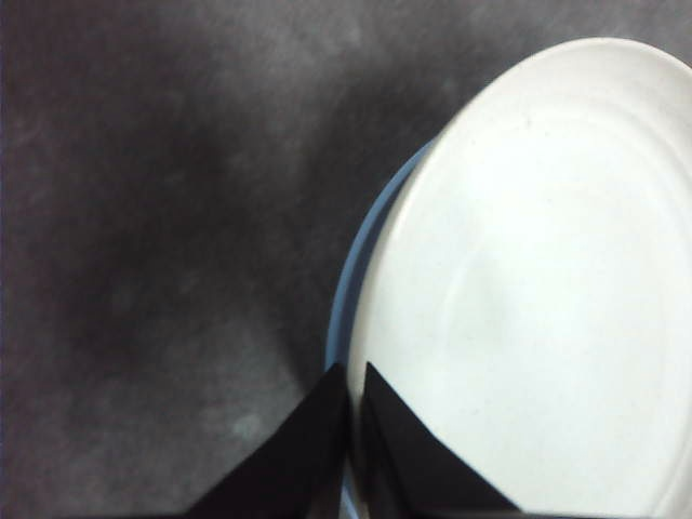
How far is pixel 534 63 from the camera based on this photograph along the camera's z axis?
126 millimetres

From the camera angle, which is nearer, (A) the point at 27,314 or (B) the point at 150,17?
(A) the point at 27,314

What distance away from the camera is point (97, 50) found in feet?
0.538

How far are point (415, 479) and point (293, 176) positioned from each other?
0.129 meters

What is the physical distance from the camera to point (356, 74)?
0.643 feet

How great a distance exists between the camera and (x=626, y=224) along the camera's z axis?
0.598ft

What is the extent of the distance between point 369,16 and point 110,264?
13.8 cm

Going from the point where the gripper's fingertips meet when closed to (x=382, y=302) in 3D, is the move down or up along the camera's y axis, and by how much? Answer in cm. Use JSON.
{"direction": "up", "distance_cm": 1.9}

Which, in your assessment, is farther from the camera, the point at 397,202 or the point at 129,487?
the point at 129,487

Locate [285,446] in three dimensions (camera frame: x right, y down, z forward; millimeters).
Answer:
(-12, 32, 85)

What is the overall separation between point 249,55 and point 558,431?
17.0 centimetres

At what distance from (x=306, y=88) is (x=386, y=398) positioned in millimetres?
130

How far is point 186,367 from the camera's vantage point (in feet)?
0.532

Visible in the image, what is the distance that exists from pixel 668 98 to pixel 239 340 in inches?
6.65

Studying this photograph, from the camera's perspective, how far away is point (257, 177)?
17.7 centimetres

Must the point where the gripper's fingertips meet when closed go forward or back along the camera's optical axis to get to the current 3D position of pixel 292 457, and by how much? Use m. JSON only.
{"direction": "back", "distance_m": 0.042}

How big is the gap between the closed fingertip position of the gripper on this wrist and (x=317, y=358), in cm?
5.6

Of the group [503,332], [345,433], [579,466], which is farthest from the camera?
[579,466]

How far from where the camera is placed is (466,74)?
0.215 metres

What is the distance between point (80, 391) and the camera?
15.1cm

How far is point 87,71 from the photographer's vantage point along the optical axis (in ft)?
0.531

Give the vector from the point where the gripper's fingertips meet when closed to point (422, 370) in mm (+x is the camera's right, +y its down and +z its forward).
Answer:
(17, 0, 8)

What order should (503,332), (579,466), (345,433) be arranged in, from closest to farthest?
(345,433) → (503,332) → (579,466)

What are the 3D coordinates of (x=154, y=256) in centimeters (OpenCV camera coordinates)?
(-6.6, -0.1, 16.2)

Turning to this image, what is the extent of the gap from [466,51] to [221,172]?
121mm

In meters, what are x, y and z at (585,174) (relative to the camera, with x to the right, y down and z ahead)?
(0.078, -0.029, 0.166)
